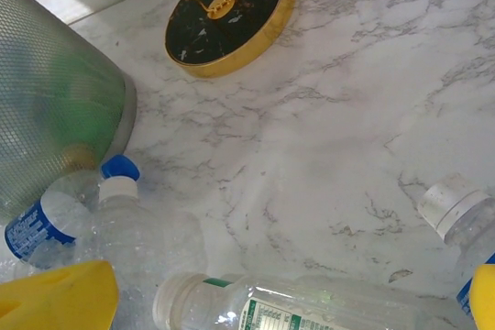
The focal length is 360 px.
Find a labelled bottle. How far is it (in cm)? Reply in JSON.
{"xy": [247, 318], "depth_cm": 18.1}
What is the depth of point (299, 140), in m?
0.287
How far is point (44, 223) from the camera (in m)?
0.303
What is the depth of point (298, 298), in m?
0.177
